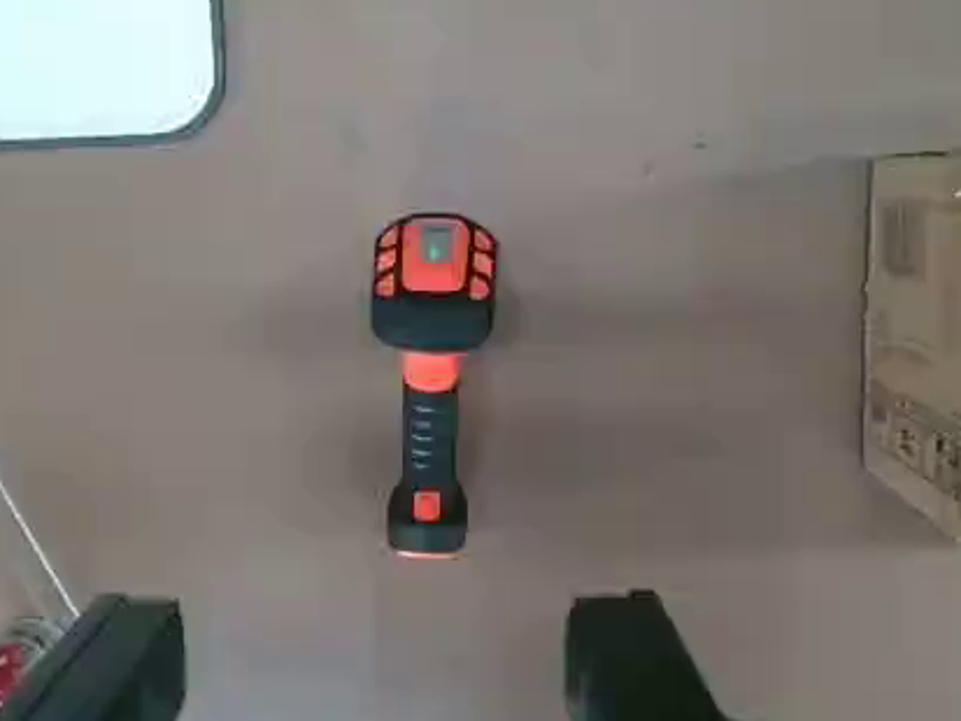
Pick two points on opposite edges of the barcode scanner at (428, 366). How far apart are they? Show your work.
Physical size ≈ 19.9 cm
Edge pixels: (418, 557), (437, 216)
Apparent size = √((437 − 418)² + (557 − 216)²) = 342 px
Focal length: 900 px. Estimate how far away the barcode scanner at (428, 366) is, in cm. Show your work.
Depth = focal length × physical size ÷ apparent size = 900 × 19.9 ÷ 342 = 52.4 cm
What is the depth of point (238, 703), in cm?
62.2
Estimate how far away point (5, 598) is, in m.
0.611
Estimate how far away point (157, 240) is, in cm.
56.5
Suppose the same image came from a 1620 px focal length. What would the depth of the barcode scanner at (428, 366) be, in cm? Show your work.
Depth = focal length × physical size ÷ apparent size = 1620 × 19.9 ÷ 342 = 94.3 cm
